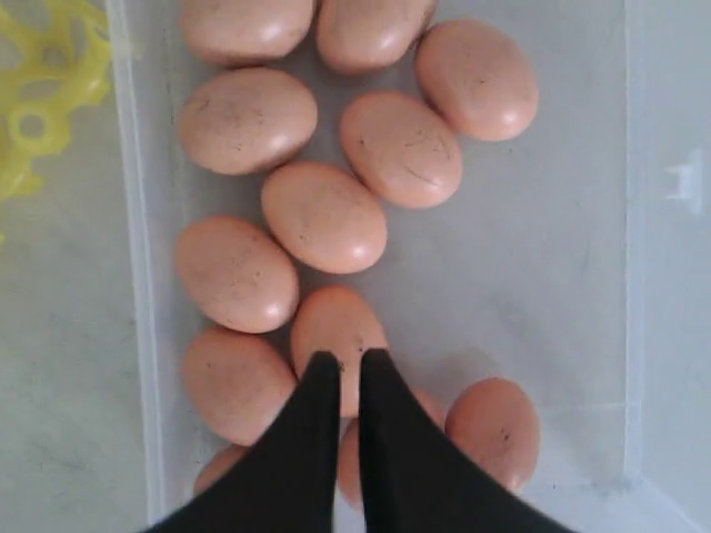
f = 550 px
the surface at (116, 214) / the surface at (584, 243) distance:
229 mm
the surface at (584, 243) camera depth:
282 mm
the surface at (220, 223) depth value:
226 mm
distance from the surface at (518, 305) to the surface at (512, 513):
226 mm
